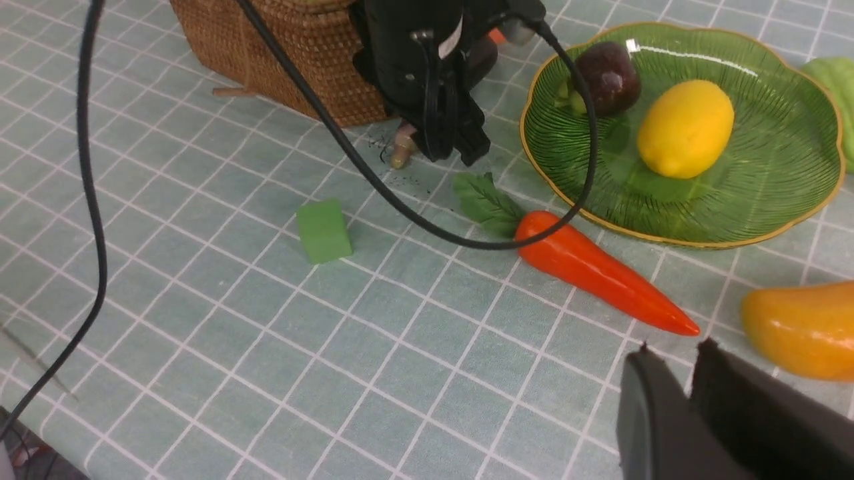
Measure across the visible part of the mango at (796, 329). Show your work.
Physical span ≈ 5.7 cm
Opposite edges: (796, 287), (796, 375)
Apparent span = 375 - 287 = 88 px
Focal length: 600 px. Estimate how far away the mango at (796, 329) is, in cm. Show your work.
Distance = focal length * physical span / apparent span = 600 * 5.7 / 88 = 38.9 cm
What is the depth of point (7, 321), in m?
0.484
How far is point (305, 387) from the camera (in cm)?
43.3
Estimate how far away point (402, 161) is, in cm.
53.3
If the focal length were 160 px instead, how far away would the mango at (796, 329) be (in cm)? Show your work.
Distance = focal length * physical span / apparent span = 160 * 5.7 / 88 = 10.4 cm
